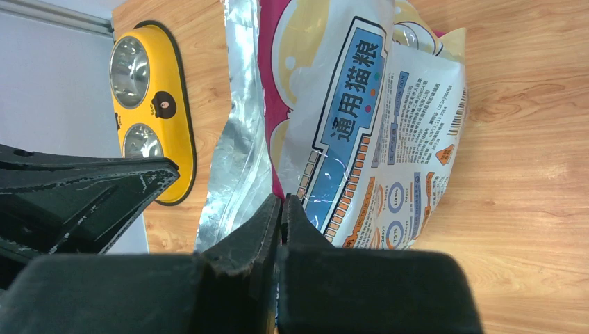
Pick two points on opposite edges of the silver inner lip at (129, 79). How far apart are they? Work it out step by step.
Real size: about 13.8 cm
Edges: (129, 36), (129, 108)
Size in the image = 108 - 36 = 72 px
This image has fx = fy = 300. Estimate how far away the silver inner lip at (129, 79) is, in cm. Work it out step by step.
Depth = focal length * real size / size in the image = 300 * 13.8 / 72 = 57.5 cm
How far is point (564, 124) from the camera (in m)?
0.295
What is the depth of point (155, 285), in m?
0.032
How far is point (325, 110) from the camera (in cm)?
14.9
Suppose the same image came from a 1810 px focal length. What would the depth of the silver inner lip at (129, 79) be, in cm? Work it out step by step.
Depth = focal length * real size / size in the image = 1810 * 13.8 / 72 = 346.9 cm
